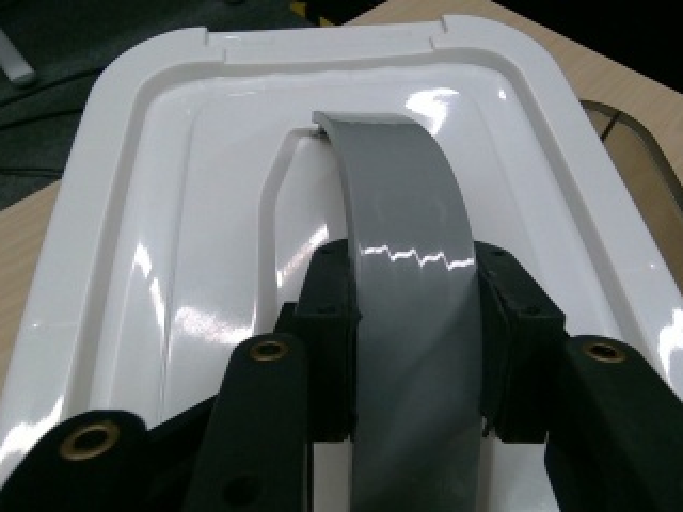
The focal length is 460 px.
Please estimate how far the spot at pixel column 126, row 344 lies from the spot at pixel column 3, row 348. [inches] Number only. 10
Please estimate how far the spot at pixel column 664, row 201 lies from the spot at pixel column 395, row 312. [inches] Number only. 8
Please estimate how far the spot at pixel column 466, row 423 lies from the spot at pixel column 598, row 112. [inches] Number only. 10
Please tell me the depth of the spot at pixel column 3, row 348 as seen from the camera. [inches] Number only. 13
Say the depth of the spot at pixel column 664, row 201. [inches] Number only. 9
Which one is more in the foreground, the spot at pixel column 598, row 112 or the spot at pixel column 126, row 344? spot at pixel column 126, row 344
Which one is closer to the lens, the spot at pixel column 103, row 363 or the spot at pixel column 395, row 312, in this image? spot at pixel column 395, row 312
